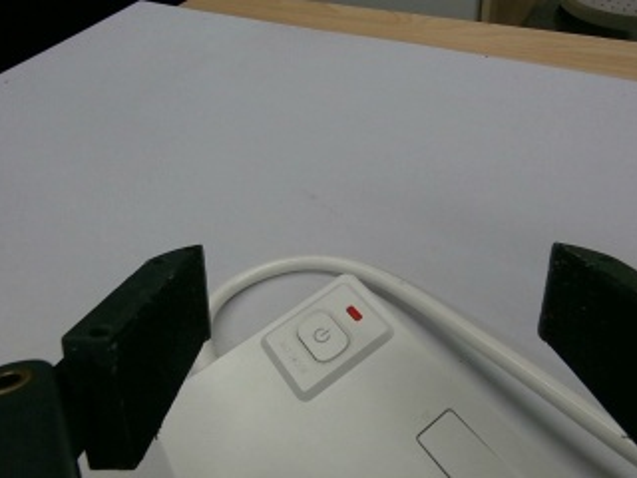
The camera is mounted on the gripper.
- depth reading for point [592, 439] (meters): 0.136
- direct distance point [514, 293]–point [365, 405] (meters): 0.085
- point [514, 293] observed depth (meters): 0.174
- estimated 3D distance, point [536, 275] to point [140, 295] (meters): 0.160
- camera depth of point [365, 405] (meters): 0.130
- point [140, 295] depth value (meters): 0.076
